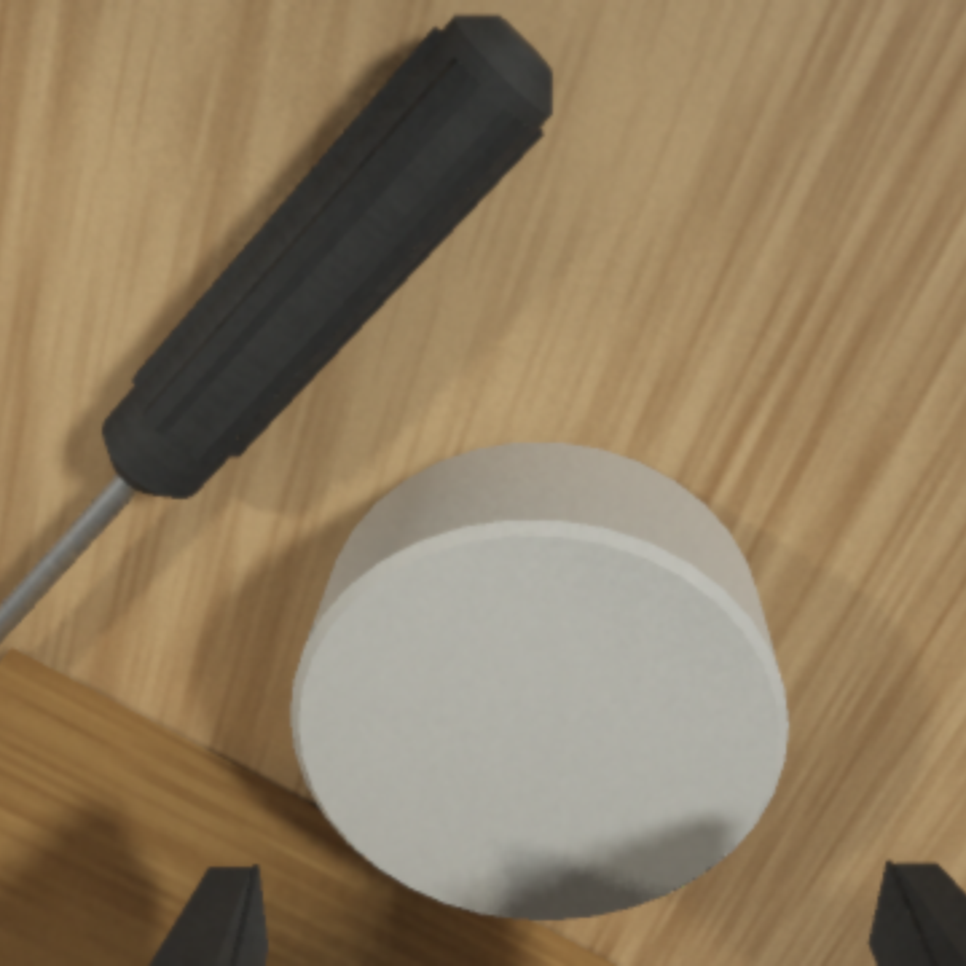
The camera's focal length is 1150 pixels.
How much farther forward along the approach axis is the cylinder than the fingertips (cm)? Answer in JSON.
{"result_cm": 2.2}
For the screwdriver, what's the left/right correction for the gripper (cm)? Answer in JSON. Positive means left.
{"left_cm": 2.7}
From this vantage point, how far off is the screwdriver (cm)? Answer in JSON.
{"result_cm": 12.0}
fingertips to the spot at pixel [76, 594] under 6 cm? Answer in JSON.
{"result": false}
